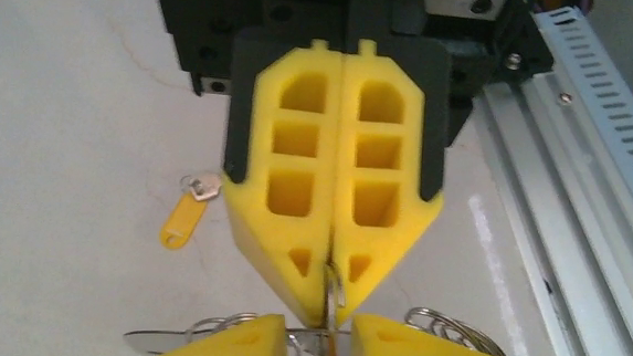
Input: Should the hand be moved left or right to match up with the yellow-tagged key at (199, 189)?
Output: Left.
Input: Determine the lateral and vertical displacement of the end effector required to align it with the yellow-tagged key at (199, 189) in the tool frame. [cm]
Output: 9 centimeters to the left, 9 centimeters down.
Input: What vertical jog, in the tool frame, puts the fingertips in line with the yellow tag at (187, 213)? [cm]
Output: 10 centimeters down.
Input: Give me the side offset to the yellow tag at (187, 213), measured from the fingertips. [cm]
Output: 10 centimeters to the left.
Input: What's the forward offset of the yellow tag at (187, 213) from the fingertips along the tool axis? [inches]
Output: 8 inches.
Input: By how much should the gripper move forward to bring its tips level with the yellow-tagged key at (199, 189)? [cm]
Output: 23 centimeters.
